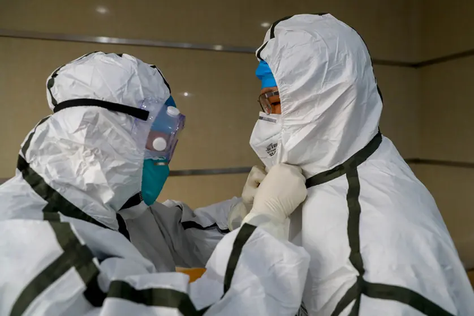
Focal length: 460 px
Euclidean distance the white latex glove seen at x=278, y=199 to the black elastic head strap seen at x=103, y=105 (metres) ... 0.335
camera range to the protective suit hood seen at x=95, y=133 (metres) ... 0.767
